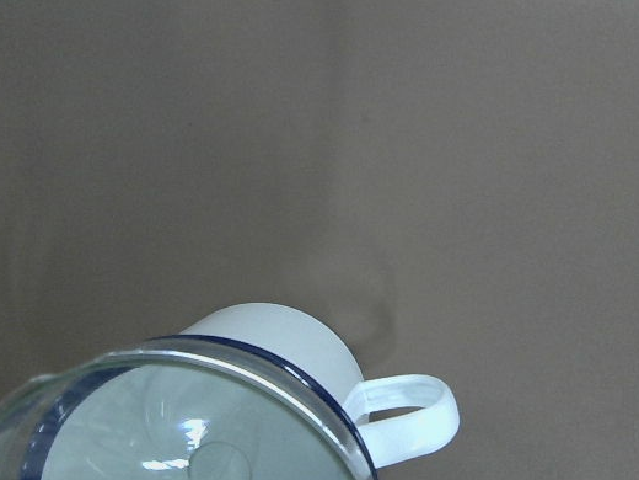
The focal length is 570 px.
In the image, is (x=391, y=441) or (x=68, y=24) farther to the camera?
(x=68, y=24)

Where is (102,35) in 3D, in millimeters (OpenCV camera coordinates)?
(-100, -94, 265)

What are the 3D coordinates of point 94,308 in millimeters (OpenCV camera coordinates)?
(-107, 32, 274)

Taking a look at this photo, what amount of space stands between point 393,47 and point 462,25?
3.1 cm

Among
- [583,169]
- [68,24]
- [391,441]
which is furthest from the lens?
[68,24]

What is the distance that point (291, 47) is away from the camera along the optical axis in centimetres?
25.6

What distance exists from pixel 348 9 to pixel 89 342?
0.642ft

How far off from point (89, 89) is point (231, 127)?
2.73 inches

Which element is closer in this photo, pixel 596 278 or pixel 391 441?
pixel 391 441

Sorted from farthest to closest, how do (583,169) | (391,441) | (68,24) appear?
(68,24), (583,169), (391,441)

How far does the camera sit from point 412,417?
19.5 centimetres

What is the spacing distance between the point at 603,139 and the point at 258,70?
0.155 m

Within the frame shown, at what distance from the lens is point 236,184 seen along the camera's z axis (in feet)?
0.862

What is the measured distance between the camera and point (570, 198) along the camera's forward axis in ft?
0.810

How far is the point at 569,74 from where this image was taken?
0.244 metres

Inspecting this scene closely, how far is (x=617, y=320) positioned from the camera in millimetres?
248

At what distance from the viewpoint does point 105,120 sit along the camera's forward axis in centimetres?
26.8

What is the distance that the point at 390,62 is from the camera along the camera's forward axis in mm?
252

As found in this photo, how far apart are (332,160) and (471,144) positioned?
62mm

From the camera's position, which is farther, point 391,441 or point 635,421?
point 635,421

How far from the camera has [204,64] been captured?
0.856ft

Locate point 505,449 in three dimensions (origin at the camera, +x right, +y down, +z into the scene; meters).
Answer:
(0.085, 0.095, 0.257)

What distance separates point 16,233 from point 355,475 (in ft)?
0.664
